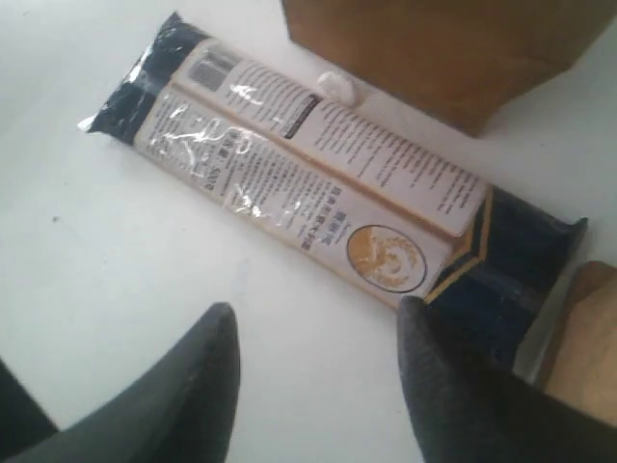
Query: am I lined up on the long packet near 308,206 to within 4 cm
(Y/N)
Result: Y
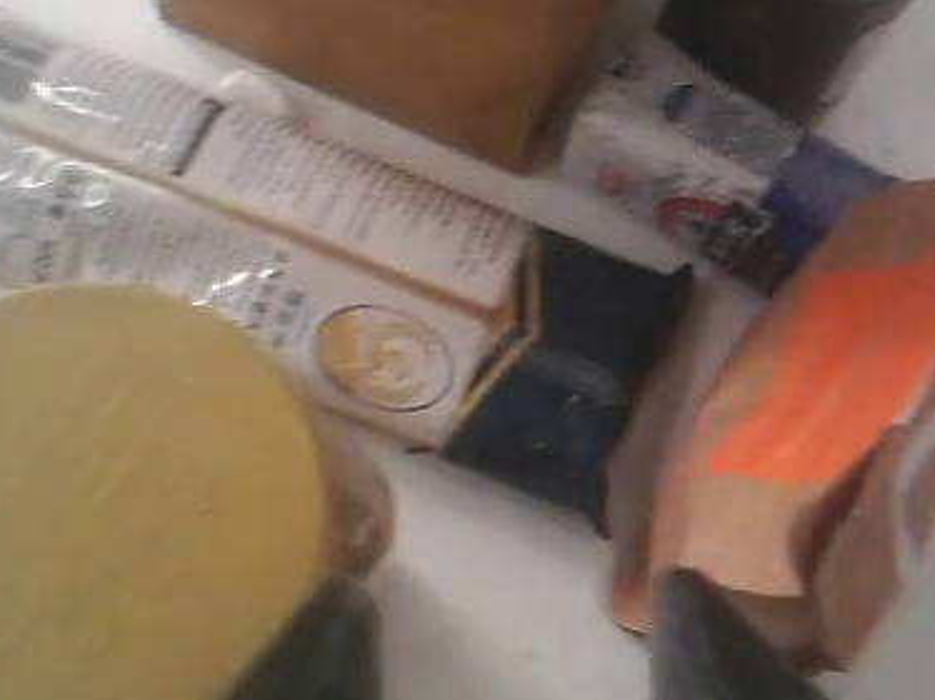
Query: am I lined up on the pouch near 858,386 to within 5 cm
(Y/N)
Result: N
